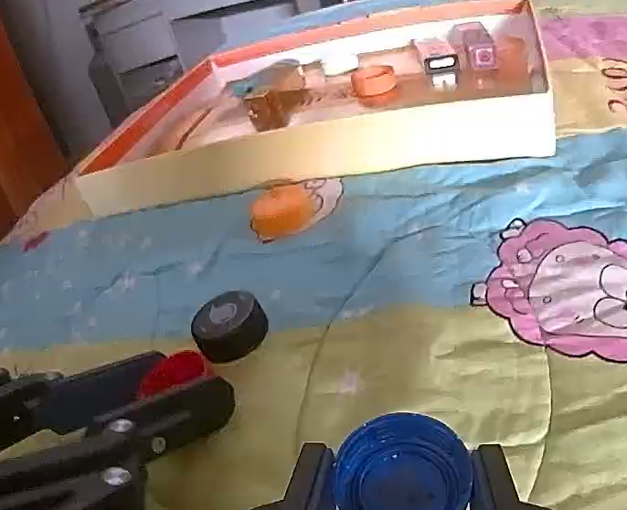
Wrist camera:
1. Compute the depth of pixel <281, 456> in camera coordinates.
16.8 centimeters
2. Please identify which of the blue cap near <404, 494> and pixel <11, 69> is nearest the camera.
the blue cap near <404, 494>
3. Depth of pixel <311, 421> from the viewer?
17.6 centimeters
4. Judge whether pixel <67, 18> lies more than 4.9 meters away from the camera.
no
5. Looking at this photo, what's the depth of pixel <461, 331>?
18.5 centimeters
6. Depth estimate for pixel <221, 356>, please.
21.2 centimeters
